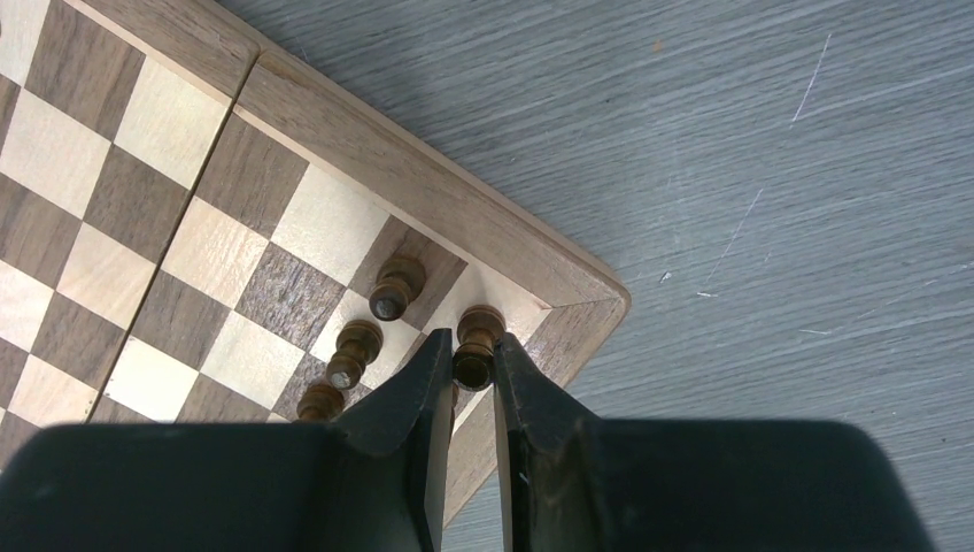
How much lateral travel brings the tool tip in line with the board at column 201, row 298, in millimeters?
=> 95 to the left
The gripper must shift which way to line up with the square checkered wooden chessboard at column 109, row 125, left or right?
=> left
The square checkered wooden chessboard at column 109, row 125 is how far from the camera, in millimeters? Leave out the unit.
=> 156
